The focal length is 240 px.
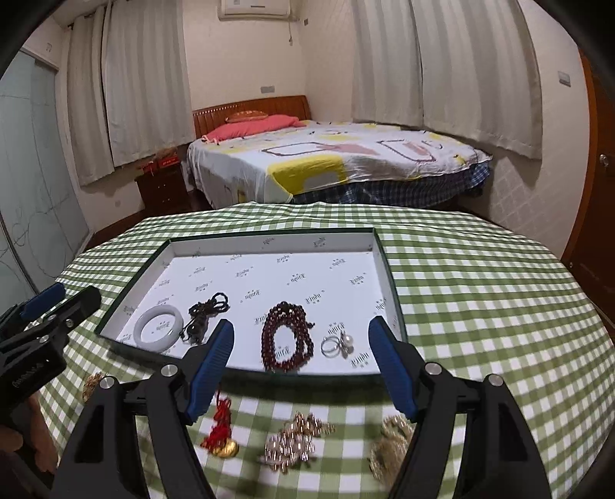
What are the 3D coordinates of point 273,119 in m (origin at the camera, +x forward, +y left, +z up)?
(1.946, 0.253, 1.375)

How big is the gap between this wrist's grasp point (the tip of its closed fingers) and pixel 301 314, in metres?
0.093

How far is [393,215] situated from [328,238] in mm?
219

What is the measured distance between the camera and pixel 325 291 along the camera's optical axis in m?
0.270

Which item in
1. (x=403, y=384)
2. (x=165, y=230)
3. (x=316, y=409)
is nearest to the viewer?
(x=403, y=384)

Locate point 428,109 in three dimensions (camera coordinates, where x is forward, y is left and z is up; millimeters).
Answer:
(1225, -920, 1095)

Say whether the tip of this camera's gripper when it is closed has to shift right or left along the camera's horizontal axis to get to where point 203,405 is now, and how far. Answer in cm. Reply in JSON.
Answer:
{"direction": "left", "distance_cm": 3.6}

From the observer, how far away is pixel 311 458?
126 mm

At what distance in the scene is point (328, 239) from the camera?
32.5 centimetres

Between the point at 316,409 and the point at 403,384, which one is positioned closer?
the point at 403,384

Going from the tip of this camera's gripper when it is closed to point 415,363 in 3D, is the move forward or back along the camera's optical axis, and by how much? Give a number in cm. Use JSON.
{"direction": "back", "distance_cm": 5.4}

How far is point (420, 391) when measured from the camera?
0.064m

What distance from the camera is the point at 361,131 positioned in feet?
4.063

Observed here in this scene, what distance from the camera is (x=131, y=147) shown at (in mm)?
1662

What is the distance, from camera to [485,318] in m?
0.201

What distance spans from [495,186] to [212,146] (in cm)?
200.1

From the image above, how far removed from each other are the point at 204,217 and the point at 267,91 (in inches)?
100.71

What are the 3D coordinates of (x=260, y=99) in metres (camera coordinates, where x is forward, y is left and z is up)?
(2.165, 0.445, 1.851)

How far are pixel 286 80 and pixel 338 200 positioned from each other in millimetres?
2584

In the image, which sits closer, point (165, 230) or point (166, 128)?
point (165, 230)

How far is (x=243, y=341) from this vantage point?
22.2cm

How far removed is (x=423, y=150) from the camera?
88.2cm

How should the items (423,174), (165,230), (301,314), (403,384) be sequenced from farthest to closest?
(423,174), (165,230), (301,314), (403,384)

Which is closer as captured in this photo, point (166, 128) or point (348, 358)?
point (348, 358)

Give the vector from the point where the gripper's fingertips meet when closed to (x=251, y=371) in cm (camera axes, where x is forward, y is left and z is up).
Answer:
(2.8, 3.6, -4.3)

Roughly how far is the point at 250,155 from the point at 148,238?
1.440ft

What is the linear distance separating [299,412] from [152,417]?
0.458ft
